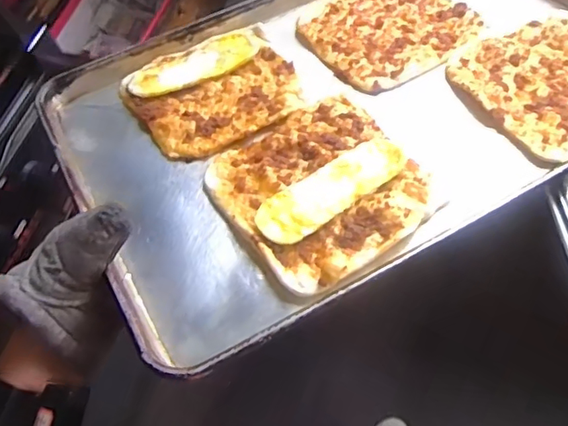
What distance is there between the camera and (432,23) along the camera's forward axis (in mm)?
621

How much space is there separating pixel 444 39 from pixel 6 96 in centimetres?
63.0

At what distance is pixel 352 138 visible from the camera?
52.2 centimetres

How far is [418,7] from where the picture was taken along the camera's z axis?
25.47 inches

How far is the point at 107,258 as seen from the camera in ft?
1.398

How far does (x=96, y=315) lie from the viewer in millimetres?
435

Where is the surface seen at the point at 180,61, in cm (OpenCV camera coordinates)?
(-12.1, -17.7, 63.0)

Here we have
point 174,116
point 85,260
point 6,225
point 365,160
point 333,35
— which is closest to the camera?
point 85,260

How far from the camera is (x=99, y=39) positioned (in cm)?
104.6

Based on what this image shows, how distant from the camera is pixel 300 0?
0.674 m

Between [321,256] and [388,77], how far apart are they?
0.767 ft

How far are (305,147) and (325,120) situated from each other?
0.042m

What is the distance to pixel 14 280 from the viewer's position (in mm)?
414

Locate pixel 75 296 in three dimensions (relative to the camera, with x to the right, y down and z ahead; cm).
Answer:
(-16.6, 6.7, 42.3)

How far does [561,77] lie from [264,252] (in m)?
0.362

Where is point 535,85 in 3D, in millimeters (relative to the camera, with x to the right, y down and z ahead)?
(255, -130, 541)

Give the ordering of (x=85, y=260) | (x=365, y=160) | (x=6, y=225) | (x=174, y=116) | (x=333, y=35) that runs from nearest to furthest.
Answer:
(x=85, y=260) < (x=365, y=160) < (x=174, y=116) < (x=333, y=35) < (x=6, y=225)

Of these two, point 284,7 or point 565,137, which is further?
point 284,7

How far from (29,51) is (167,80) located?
1.047ft

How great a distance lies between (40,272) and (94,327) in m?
0.062

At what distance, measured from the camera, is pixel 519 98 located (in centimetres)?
52.9

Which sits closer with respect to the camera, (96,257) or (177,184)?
(96,257)

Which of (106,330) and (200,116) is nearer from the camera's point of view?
(106,330)
